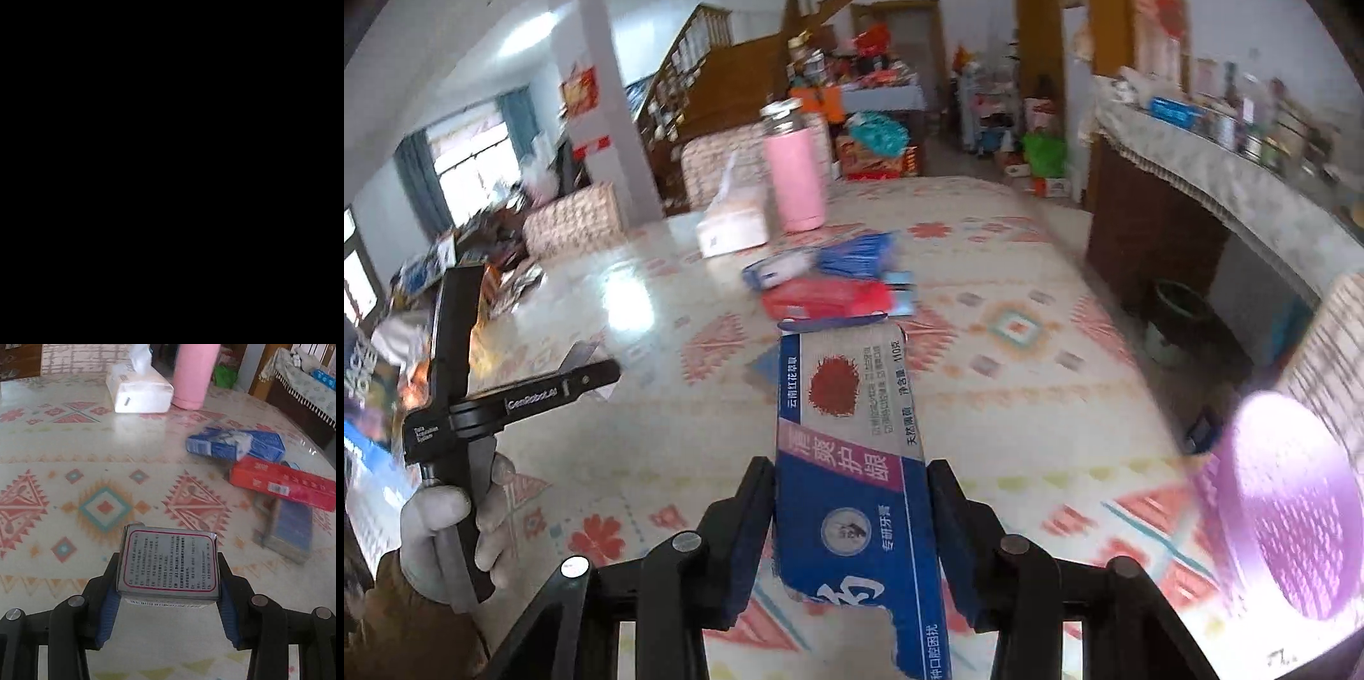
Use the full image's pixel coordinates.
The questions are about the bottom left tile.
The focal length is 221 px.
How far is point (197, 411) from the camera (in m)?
0.404
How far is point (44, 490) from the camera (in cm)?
20.2
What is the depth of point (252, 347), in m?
2.256
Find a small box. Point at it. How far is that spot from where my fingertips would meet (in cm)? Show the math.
Where the fingertips would meet: pixel (168, 558), depth ≈ 13.1 cm
Small box: pixel (169, 561), depth ≈ 9.9 cm
Forward = object depth - fingertip depth = 9.9 - 13.1 = -3.2 cm
Right of the fingertips ≈ 0.1 cm
Down from the fingertips ≈ -0.7 cm
Straight-line distance = √(forward² + right² + down²) = √((-3.2)² + 0.1² + (-0.7)²) = 3.3 cm
